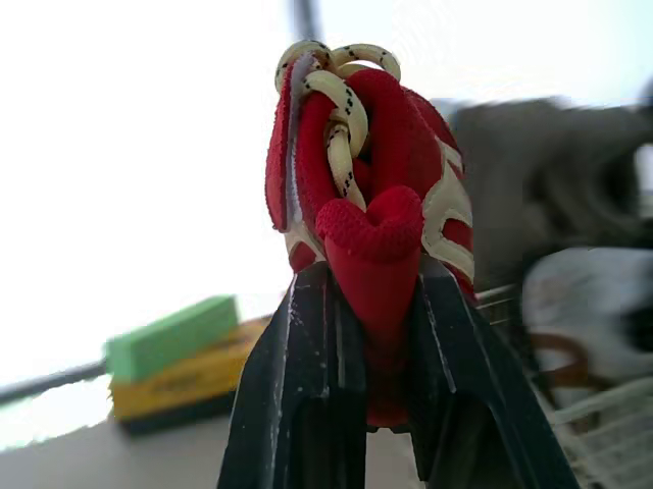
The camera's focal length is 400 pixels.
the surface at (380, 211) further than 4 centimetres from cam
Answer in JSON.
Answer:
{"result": true}
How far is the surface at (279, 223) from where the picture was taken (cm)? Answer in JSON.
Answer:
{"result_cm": 9.9}
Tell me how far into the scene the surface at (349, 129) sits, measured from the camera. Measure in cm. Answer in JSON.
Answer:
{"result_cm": 8.9}
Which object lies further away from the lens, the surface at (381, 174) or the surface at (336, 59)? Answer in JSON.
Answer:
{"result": "surface at (336, 59)"}
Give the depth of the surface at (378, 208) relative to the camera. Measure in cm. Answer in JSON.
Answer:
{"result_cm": 6.8}
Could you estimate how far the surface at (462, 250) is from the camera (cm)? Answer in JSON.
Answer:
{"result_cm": 11.0}
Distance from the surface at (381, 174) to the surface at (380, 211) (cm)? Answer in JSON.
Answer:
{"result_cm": 2.1}
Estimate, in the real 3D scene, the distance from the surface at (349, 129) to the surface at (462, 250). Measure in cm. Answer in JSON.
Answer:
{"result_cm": 4.7}
